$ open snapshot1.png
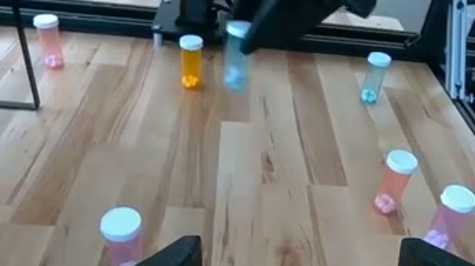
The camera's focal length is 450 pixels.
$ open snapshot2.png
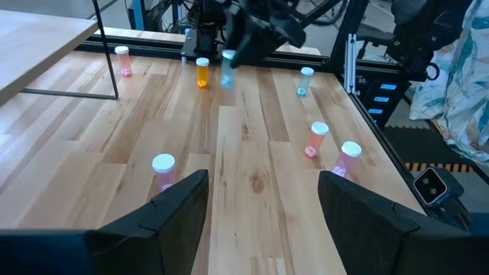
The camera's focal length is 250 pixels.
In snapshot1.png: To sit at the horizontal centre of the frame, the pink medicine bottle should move right.
